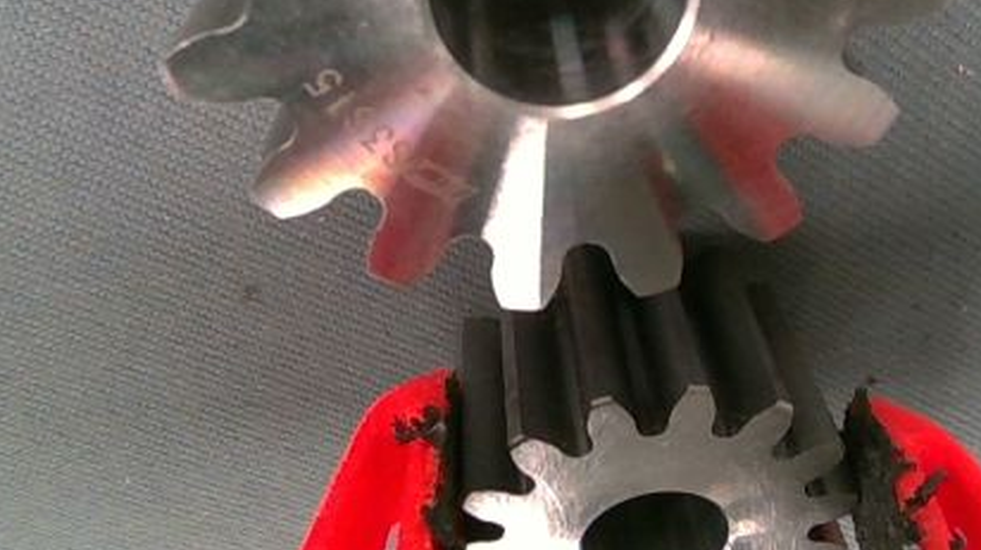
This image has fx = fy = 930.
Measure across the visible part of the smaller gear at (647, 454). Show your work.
Actual size ~ 3.5 cm
Endpoints: (462, 458), (841, 450)
Apparent size = sqrt((841 - 462)**2 + (458 - 450)**2) = 379 px
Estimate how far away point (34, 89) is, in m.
0.090
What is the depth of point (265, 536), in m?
0.128
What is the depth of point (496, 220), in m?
0.067
